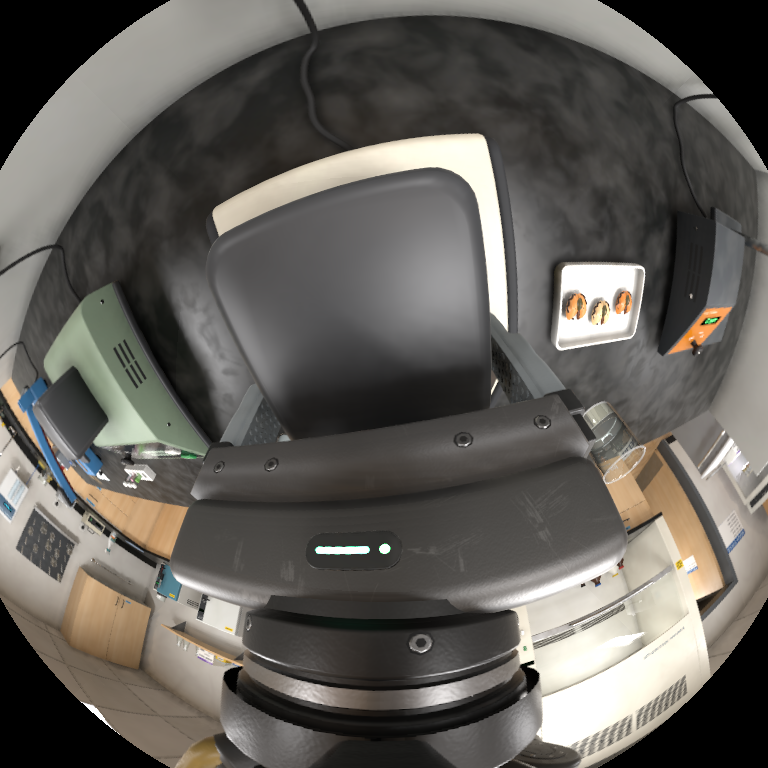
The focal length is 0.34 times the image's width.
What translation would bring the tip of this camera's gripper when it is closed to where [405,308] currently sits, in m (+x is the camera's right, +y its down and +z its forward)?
(0.008, 0.001, -0.080)

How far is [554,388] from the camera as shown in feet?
0.26

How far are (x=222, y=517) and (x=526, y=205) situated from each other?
0.890ft

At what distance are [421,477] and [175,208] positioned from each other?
0.30 metres

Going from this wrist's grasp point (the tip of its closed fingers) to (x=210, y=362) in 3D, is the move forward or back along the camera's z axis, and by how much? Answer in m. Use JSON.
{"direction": "forward", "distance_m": 0.107}

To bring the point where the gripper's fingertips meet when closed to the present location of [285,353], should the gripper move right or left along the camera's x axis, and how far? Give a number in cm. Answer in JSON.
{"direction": "left", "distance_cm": 2.9}

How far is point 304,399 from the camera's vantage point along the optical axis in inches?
3.54

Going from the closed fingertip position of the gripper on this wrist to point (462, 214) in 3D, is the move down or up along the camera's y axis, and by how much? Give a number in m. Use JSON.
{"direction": "up", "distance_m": 0.021}

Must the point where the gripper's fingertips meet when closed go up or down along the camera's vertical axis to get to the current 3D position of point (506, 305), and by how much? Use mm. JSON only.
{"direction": "up", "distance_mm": 27}

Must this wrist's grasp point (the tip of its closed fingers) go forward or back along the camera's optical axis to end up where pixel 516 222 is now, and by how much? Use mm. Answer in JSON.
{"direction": "forward", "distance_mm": 26}

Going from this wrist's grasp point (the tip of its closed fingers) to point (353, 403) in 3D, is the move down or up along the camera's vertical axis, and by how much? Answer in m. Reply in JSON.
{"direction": "down", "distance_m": 0.029}

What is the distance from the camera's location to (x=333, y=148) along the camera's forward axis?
0.476 ft

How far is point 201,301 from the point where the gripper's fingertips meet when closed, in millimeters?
204

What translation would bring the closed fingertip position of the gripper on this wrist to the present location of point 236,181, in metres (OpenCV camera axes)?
(-0.123, -0.149, 0.002)

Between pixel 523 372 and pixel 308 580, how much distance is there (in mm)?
95

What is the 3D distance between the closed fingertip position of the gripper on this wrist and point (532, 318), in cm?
17.3

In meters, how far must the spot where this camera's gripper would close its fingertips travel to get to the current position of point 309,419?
0.07

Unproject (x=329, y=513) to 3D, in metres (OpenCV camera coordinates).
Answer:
(-0.011, 0.027, 0.050)

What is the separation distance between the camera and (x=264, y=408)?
0.381 feet

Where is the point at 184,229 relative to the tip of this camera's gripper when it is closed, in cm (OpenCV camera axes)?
(-18.8, -12.5, 2.0)
